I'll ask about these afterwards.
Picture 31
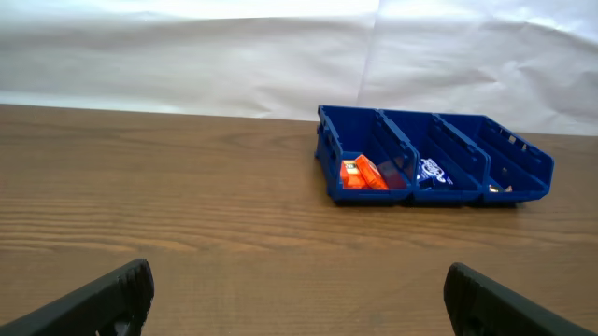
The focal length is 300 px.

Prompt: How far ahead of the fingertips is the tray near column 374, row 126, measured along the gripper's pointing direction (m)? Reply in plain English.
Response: Looks like 0.398 meters.

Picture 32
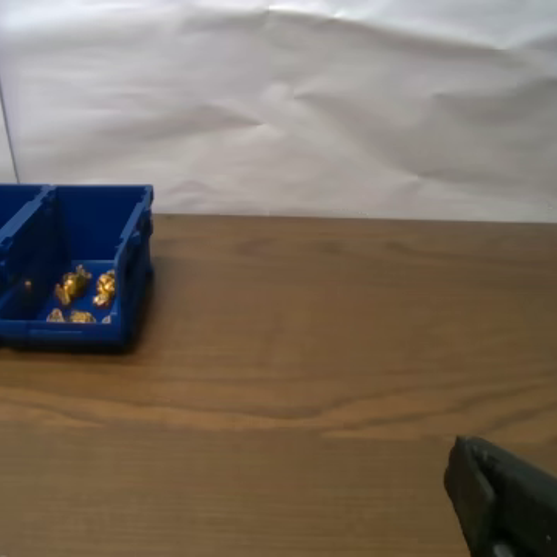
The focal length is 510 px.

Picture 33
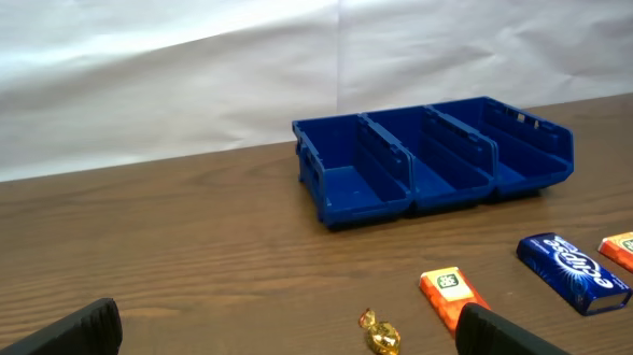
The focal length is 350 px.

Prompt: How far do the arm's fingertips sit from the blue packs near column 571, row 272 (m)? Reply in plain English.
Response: That's about 0.311 meters.

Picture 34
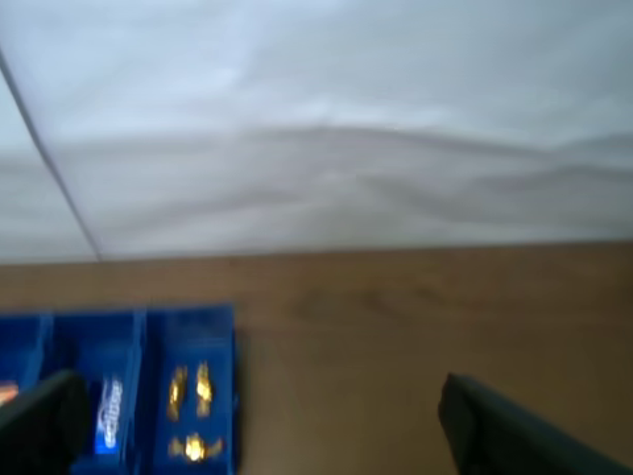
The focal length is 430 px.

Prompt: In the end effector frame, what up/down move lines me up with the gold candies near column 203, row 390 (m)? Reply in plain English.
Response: Just 0.301 meters down.

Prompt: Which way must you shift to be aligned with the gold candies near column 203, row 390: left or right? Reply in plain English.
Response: Easy: left.

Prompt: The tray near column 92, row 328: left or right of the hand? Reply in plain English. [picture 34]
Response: Should be left.

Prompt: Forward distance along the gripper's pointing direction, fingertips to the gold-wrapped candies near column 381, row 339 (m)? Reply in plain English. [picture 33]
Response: That'd be 0.123 meters.

